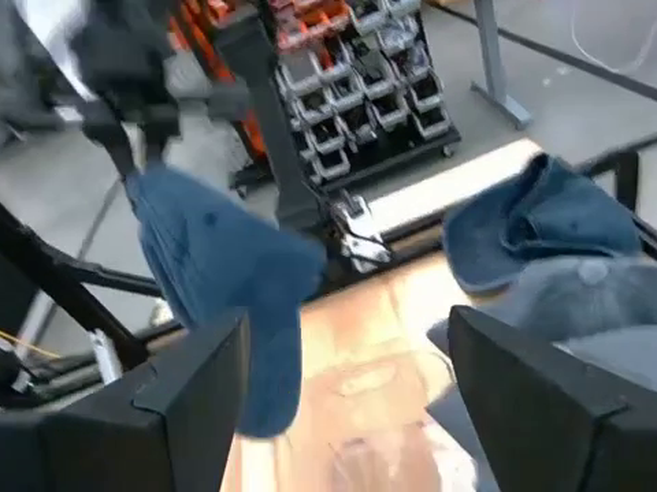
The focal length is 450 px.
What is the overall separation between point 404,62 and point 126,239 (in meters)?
2.136

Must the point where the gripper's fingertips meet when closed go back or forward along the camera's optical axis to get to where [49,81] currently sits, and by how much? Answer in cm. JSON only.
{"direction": "forward", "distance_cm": 18.7}

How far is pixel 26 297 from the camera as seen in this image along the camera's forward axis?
262.0cm

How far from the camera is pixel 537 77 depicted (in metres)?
2.626

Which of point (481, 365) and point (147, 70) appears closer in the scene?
point (481, 365)

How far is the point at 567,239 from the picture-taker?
0.556 meters

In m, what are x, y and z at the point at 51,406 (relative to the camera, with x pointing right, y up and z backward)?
(-0.480, -0.278, -0.724)

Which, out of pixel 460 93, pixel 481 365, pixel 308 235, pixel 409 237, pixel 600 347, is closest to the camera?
pixel 481 365

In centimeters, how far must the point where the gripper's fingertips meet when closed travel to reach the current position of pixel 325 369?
50.3

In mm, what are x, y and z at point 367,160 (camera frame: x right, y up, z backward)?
(201, 452, -2343)

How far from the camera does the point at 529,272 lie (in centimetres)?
31.2

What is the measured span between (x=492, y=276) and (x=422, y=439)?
22.9 cm

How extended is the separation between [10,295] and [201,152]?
68.57 inches

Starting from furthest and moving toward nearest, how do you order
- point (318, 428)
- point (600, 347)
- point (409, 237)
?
point (409, 237)
point (318, 428)
point (600, 347)

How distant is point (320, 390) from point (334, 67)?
6.050 feet

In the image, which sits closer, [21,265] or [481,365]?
[481,365]

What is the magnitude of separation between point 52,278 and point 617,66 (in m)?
2.815

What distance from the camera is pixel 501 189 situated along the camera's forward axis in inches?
24.17

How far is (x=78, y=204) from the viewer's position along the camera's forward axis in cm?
372.2

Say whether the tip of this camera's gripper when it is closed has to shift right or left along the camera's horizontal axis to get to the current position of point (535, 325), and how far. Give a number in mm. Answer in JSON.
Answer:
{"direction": "right", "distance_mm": 137}

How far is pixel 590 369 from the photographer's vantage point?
73 mm

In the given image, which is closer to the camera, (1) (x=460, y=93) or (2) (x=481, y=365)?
(2) (x=481, y=365)

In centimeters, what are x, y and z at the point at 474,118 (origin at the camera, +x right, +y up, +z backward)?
(82.0, 72.5, -253.9)

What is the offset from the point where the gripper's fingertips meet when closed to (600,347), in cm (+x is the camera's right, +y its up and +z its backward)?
(16.3, -4.4, -16.8)

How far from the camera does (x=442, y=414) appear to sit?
334 mm

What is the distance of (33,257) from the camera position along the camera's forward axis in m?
0.559

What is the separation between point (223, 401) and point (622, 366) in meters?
0.267
